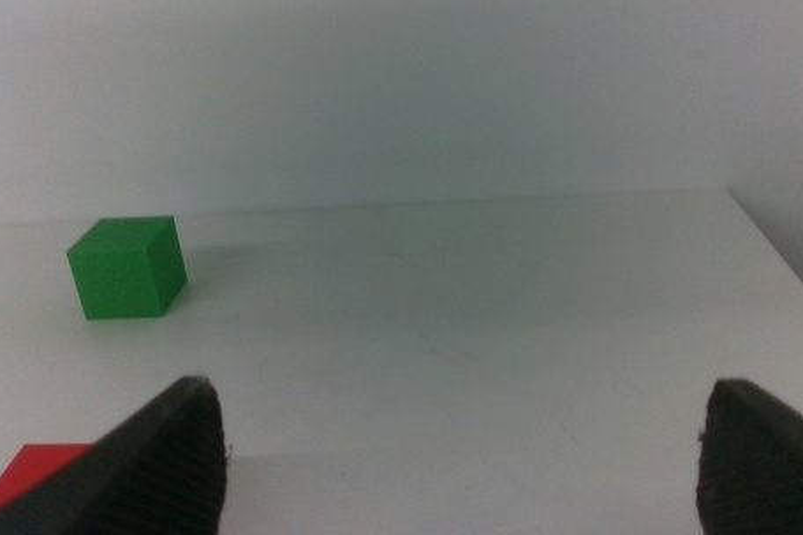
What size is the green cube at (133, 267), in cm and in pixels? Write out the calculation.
True span ≈ 7.3 cm
Edges: (71, 270), (184, 265)
Span in the image = √((184 − 71)² + (270 − 265)²) = 113 px
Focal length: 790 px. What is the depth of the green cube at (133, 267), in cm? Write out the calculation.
Depth = focal length × true span / span in the image = 790 × 7.3 / 113 = 51.0 cm
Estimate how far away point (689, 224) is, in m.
0.601
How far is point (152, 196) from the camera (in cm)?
67.7
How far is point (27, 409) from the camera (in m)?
0.436
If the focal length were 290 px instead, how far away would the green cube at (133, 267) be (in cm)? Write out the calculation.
Depth = focal length × true span / span in the image = 290 × 7.3 / 113 = 18.7 cm
